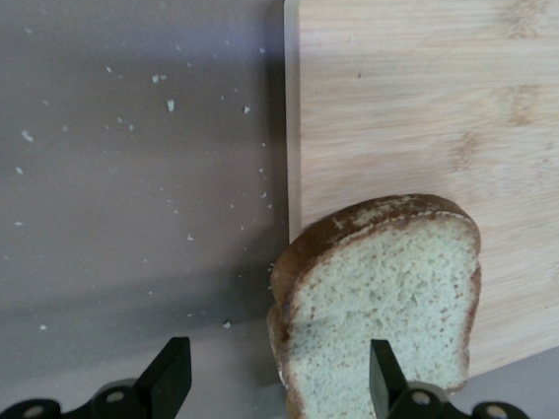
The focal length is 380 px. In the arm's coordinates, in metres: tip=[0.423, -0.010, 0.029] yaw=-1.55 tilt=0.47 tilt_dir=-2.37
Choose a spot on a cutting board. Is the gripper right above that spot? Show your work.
Cutting board: pixel (475, 100)
Spot straight below the gripper: (280, 348)
Gap right in the picture ≈ 0.095 m
Gap up in the picture ≈ 0.098 m
Picture right, in the arm's axes = (cos(yaw), sin(yaw)) = (cos(-1.55), sin(-1.55)) = (0.021, -1.000)
Picture up, in the arm's axes = (-sin(yaw), cos(yaw)) = (1.000, 0.021)
Move = gap right × picture right + gap up × picture up = 0.095 × (0.021, -1.000) + 0.098 × (1.000, 0.021) = (0.100, -0.093) m
New position = tip + move = (0.423, -0.010) + (0.100, -0.093) = (0.523, -0.103) m
Length of the move = √(0.100² + (-0.093)²) = 0.137 m
Lined up (within 0.02 m)? 0.137 ≥ 0.02, so no
